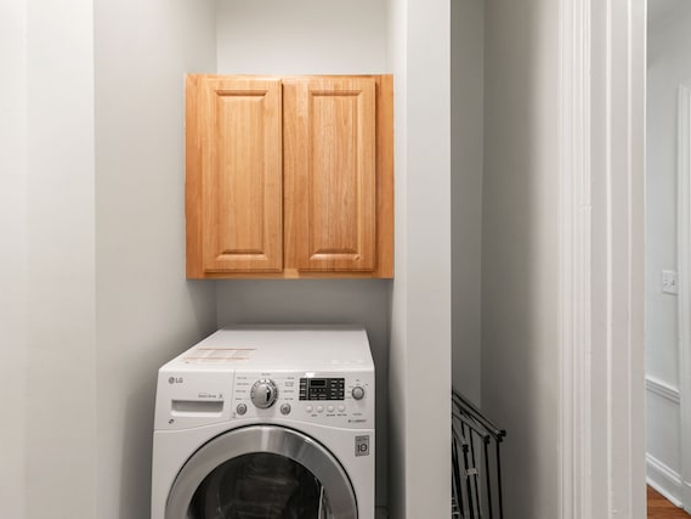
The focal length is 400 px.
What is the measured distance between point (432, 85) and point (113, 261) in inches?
40.4

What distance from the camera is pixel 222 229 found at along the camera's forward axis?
1.57 meters

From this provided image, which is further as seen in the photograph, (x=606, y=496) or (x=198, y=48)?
(x=198, y=48)

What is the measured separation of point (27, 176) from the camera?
107cm

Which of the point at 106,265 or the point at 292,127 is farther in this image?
the point at 292,127

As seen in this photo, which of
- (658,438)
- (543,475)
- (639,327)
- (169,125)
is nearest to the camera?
(639,327)

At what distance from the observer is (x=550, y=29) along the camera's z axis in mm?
1152

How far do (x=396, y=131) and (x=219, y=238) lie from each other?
2.58ft

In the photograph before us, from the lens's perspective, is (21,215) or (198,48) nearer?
(21,215)

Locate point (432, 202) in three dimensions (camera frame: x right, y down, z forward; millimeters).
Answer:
(256, -167, 1151)

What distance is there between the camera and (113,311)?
112cm

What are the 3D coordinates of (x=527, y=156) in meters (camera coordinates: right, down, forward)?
(0.63, -0.36, 1.34)

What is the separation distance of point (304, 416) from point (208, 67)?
4.91ft

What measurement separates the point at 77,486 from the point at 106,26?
1.21 m

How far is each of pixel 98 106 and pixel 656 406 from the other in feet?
10.0

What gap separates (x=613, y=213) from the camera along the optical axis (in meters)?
0.94

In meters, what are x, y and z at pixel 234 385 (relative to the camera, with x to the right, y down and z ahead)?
(-0.31, 0.36, 1.15)

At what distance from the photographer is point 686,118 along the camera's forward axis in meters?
2.04

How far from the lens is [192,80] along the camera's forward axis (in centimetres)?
154

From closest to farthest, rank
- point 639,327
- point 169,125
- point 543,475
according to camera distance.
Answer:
point 639,327 < point 543,475 < point 169,125

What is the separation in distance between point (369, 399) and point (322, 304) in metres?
0.77

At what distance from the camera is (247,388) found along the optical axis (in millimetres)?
1148

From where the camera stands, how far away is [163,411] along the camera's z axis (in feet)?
3.76
